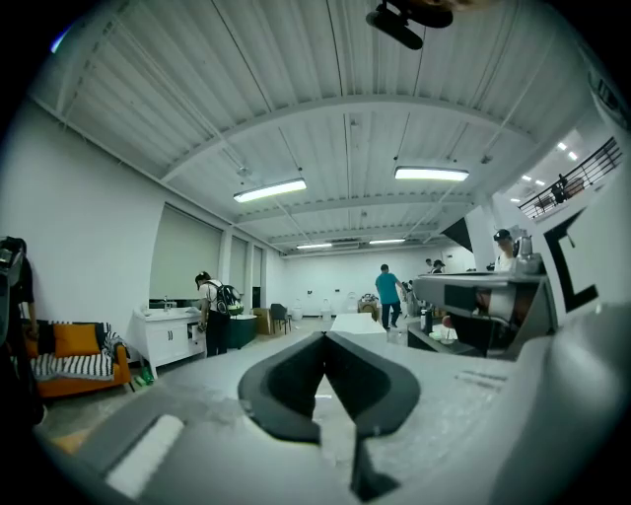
Query: what depth is the spot at x=238, y=289 at
Result: 11.5 feet.
Query: Measure how far the spot at x=238, y=289 and the spot at x=238, y=127 are from each other.
Result: 11.3 feet.
Query: how far away is the spot at x=253, y=307 from the spot at x=196, y=336
Result: 8.1 feet.
Query: Calculate the distance from the spot at x=295, y=230 to the spot at x=288, y=194.
Result: 5.3 feet.
Query: I'm trying to tell which is farther from the camera, the spot at x=295, y=230 or the spot at x=196, y=336.
Result: The spot at x=295, y=230.
Query: Please tell me whether the spot at x=238, y=127 or the spot at x=253, y=307 is farther from the camera.
Result: The spot at x=253, y=307.
Query: Please determine whether the spot at x=288, y=194 is closer to the camera than the spot at x=248, y=194.
Result: No.
